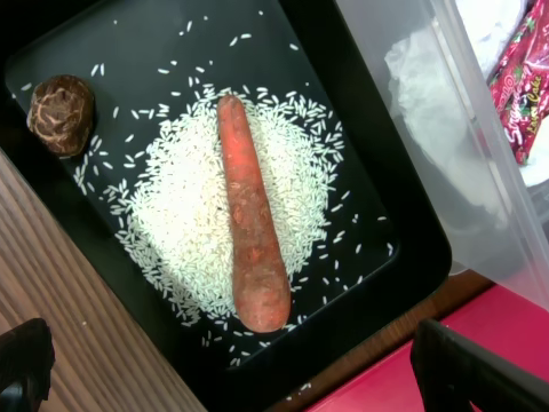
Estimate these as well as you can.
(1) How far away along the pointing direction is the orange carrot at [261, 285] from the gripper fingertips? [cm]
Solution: Approximately 10.8 cm.
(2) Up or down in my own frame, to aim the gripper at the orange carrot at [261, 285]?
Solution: Down.
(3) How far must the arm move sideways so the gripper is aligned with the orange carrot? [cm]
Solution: 1.6 cm right.
